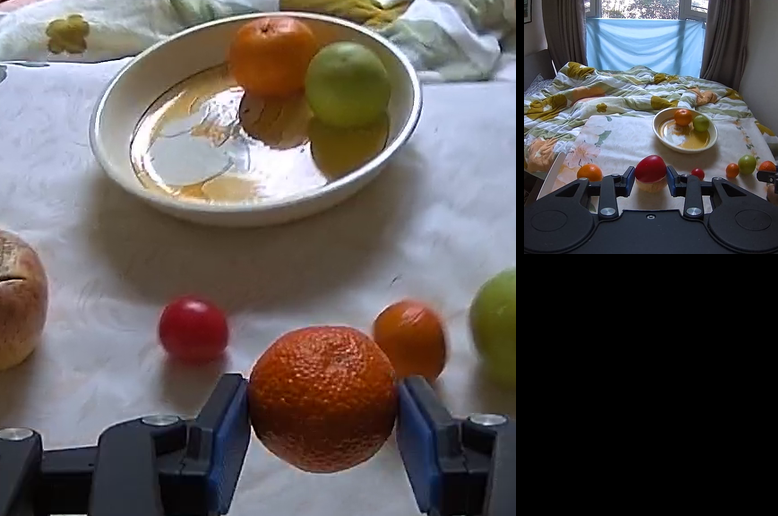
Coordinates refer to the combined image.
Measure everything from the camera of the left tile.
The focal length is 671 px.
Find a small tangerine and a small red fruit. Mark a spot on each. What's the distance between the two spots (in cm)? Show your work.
Small tangerine: pixel (410, 338), depth ≈ 27.0 cm
Small red fruit: pixel (192, 325), depth ≈ 28.8 cm
Offset in the image plane ≈ 9.2 cm
Depth offset = 28.8 - 27.0 = 1.8 cm
Straight-line distance = √(offset in the image plane² + depth offset²) = √(9.2² + 1.8²) = 9.4 cm
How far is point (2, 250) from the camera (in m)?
0.288
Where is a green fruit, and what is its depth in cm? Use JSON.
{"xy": [346, 83], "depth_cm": 37.0}
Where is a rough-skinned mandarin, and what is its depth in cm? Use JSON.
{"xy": [323, 400], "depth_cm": 12.7}
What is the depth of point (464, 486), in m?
0.094
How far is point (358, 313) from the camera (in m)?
0.314
